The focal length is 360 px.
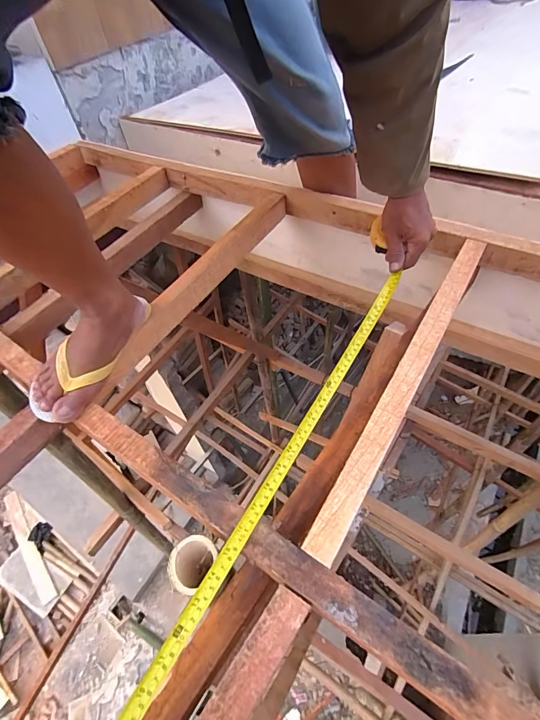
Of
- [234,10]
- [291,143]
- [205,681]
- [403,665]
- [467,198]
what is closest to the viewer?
[403,665]

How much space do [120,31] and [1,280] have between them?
98.8 centimetres

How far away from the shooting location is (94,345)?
51.4cm

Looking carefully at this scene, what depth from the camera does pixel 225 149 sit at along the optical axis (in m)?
1.085

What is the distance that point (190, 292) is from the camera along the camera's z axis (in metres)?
0.675

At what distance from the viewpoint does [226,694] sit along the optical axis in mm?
322

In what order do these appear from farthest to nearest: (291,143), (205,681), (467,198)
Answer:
(467,198) → (291,143) → (205,681)

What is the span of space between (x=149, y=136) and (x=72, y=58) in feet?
0.903

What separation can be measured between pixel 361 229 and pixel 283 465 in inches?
22.23

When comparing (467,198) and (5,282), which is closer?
(5,282)

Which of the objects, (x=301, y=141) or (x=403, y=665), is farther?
(x=301, y=141)

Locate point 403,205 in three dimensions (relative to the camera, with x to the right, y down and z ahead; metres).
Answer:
(0.191, -0.222, 0.511)

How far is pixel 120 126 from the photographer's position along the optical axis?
1274mm

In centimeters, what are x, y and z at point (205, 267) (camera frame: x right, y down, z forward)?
(-12.6, -18.3, 70.3)

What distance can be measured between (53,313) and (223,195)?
0.499m

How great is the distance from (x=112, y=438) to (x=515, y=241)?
735mm

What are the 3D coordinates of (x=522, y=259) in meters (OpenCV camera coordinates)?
(0.445, -0.178, 0.630)

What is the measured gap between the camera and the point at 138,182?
0.942 metres

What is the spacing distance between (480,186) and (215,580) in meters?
0.874

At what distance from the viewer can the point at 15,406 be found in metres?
0.813

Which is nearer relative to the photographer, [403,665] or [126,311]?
[403,665]

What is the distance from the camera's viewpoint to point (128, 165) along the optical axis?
41.77 inches

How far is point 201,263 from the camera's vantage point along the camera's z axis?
2.314ft
